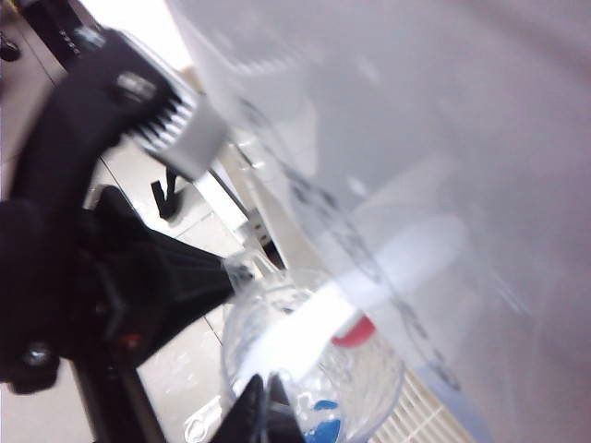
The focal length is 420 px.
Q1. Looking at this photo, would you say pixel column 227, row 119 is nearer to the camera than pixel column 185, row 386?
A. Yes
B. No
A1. A. Yes

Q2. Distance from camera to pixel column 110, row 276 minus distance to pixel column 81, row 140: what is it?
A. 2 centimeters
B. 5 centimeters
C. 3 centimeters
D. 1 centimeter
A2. C. 3 centimeters

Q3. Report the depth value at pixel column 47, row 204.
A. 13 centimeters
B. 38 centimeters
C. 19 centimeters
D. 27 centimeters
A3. A. 13 centimeters

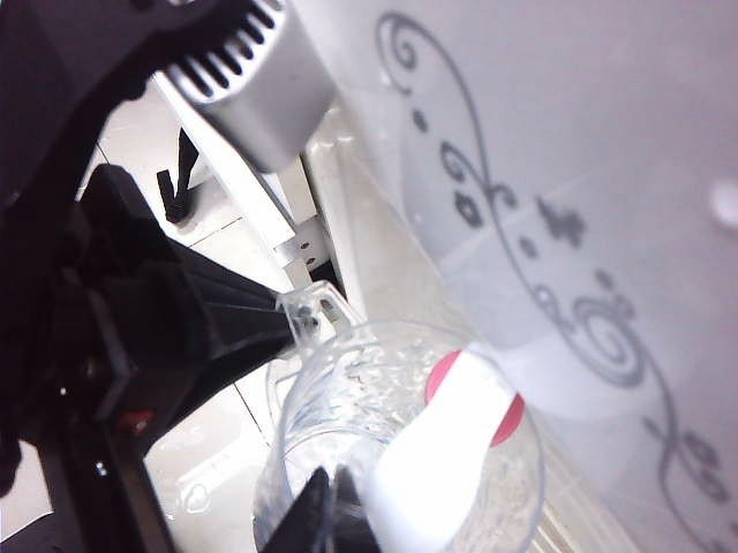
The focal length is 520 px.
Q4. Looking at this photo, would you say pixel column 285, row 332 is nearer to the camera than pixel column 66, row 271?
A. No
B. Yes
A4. A. No

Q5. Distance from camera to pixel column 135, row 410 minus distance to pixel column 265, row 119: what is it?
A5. 2 centimeters

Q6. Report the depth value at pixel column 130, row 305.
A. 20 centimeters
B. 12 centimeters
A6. B. 12 centimeters

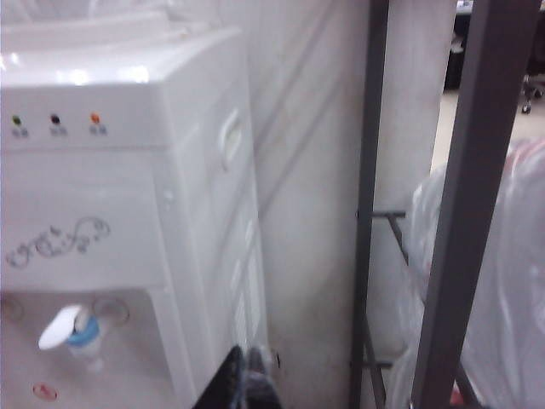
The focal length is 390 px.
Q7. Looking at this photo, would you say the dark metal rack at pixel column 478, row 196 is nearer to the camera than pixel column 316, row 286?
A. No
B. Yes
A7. B. Yes

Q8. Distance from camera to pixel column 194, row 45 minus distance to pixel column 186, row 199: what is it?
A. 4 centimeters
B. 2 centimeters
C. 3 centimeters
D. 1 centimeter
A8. A. 4 centimeters

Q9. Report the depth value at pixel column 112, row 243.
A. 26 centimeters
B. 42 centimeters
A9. A. 26 centimeters

